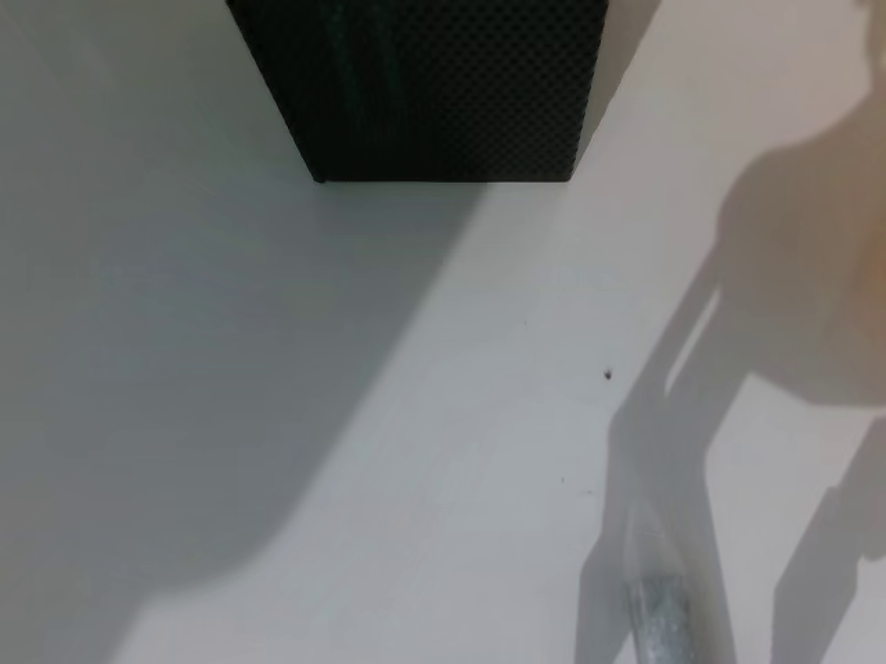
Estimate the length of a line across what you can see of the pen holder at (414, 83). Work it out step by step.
Physical size ≈ 7.0 cm
Edge pixels: (270, 91), (589, 91)
Size in the image = 589 − 270 = 319 px
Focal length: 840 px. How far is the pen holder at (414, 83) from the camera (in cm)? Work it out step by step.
Depth = focal length × physical size / size in the image = 840 × 7.0 / 319 = 18.4 cm
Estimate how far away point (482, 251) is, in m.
0.226
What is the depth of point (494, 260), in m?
0.225
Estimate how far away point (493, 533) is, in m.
0.206
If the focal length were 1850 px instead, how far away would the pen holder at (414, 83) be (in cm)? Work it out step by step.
Depth = focal length × physical size / size in the image = 1850 × 7.0 / 319 = 40.6 cm
